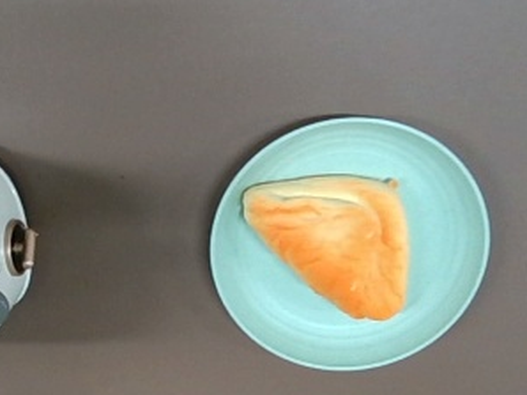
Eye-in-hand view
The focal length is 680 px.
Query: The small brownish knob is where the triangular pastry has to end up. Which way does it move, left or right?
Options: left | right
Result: left
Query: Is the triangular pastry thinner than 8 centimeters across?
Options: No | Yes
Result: No
